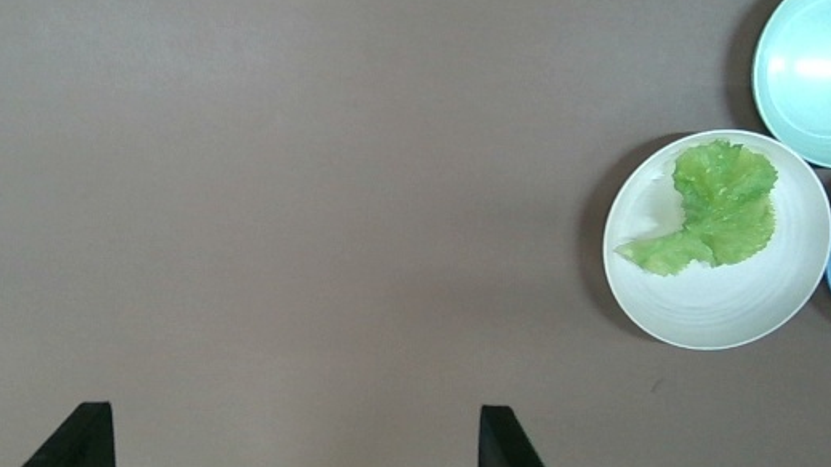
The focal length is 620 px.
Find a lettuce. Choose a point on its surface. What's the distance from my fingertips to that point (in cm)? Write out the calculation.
Where the fingertips would meet: at (296, 441), depth ~ 16.4 cm
Lettuce: at (722, 179), depth ~ 61.6 cm
Ahead = object depth - fingertip depth = 61.6 - 16.4 = 45.2 cm
Right of the fingertips ~ 39.8 cm
Down from the fingertips ~ -8.9 cm
Total distance = sqrt(ahead**2 + right**2 + down**2) = sqrt(45.2**2 + 39.8**2 + (-8.9)**2) = 60.9 cm
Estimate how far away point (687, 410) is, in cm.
67.4
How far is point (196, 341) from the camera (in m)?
0.681
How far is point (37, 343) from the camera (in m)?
0.686
